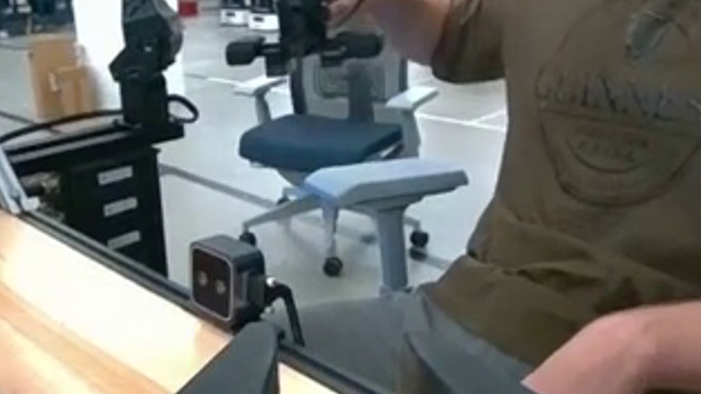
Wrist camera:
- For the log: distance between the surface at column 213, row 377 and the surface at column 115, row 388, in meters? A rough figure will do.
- 0.33 meters.
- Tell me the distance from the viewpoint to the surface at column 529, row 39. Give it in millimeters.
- 614 millimeters.
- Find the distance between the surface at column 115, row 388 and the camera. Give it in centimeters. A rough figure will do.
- 38 centimeters.
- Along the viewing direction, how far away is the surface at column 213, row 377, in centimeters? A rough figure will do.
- 8 centimeters.
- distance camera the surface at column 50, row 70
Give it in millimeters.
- 3349 millimeters.
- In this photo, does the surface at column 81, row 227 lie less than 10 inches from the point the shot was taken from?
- Nope.
